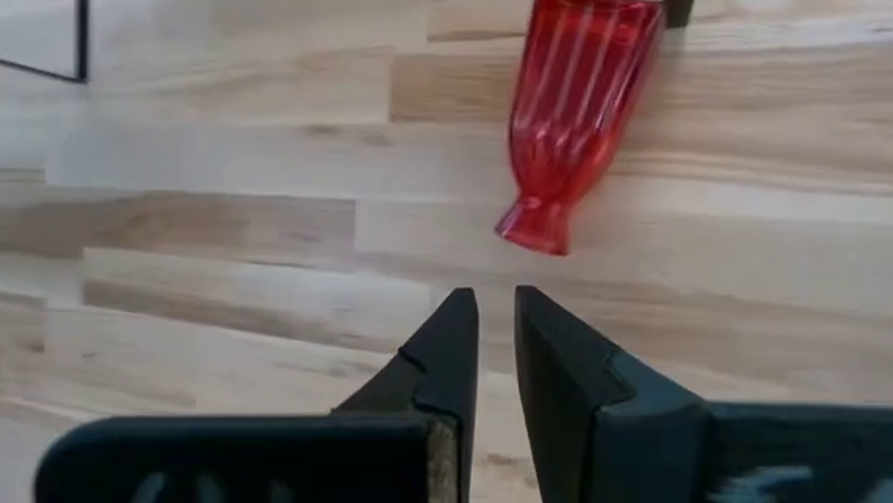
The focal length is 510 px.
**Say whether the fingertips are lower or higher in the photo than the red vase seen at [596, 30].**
lower

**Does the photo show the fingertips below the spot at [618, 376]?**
no

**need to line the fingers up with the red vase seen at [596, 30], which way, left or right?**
right

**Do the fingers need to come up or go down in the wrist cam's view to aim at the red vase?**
up

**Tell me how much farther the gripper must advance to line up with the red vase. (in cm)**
12.1

